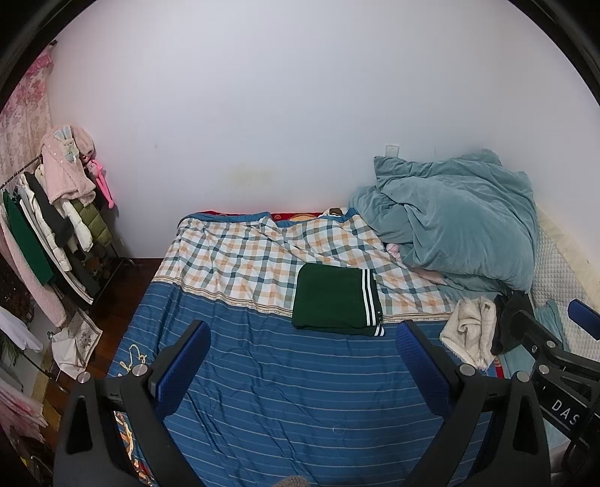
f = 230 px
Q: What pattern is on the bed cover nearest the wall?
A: Plaid checks
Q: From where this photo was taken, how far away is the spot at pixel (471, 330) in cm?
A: The estimated depth of the spot at pixel (471, 330) from the camera is 71.2 cm.
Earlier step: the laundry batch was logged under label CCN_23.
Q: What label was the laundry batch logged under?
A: CCN_23
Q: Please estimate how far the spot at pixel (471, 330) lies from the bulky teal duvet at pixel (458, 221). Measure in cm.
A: Between the spot at pixel (471, 330) and the bulky teal duvet at pixel (458, 221), the distance is 45.6 cm.
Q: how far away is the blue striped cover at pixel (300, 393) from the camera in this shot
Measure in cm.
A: As far as I can tell, the blue striped cover at pixel (300, 393) is 66.7 cm from the camera.
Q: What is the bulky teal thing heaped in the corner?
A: A duvet
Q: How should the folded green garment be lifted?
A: Support it from underneath, keeping it folded
